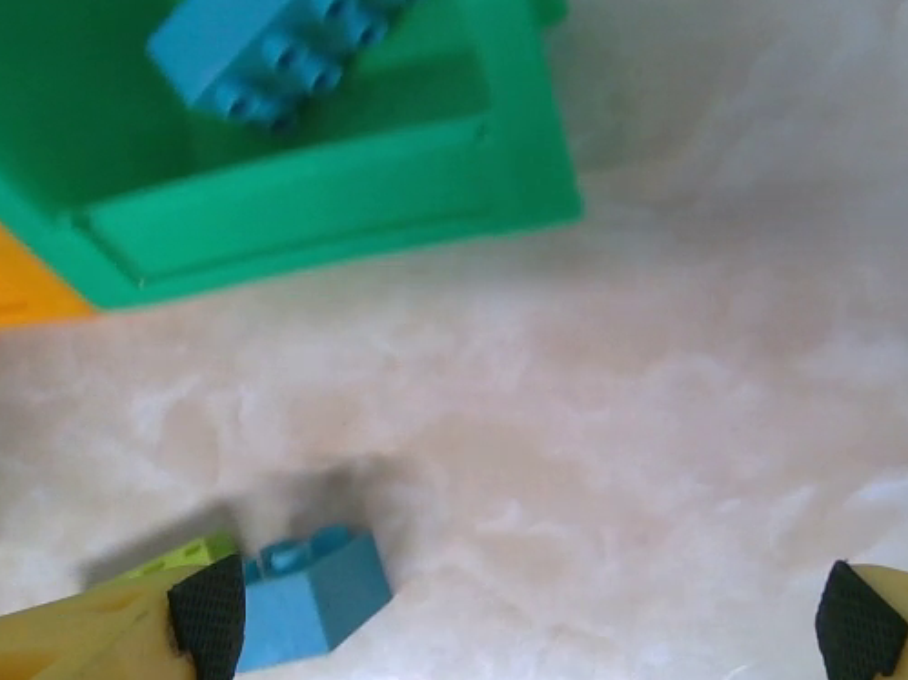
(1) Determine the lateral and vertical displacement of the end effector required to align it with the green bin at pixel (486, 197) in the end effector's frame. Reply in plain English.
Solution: Aligning the claw with the green bin at pixel (486, 197) in the gripper's frame takes 0.8 cm to the left and 3.4 cm up.
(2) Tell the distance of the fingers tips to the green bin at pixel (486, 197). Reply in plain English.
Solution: The Euclidean distance from the gripper fingertips to the green bin at pixel (486, 197) is 8.1 cm.
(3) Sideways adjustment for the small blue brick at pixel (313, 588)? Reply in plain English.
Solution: Lining my fingers up with the small blue brick at pixel (313, 588) takes a sideways move of 4.8 cm to the left.
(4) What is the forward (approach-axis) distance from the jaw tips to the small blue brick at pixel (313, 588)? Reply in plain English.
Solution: Along where the gripper points, the separation between its tips and the small blue brick at pixel (313, 588) is 5.2 cm.
